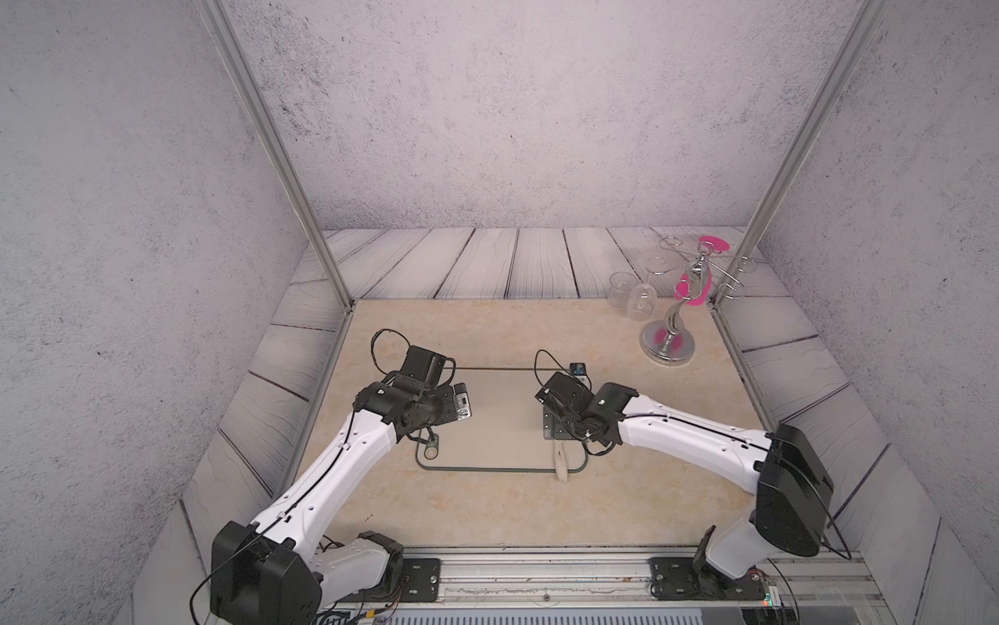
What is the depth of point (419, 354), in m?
0.626
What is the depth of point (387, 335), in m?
0.637
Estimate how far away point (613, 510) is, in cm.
83.4
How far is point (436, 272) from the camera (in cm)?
119.7
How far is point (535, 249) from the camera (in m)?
1.130
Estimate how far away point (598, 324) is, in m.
1.185
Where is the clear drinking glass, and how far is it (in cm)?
(619, 283), 121.9 cm
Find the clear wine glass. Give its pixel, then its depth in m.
(641, 299), 1.037 m
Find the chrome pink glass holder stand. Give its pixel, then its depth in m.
(662, 342), 1.118 m
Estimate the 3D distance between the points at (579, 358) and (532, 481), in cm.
36.9
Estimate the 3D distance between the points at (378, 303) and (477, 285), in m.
0.325
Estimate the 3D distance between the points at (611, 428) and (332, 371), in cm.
80.9
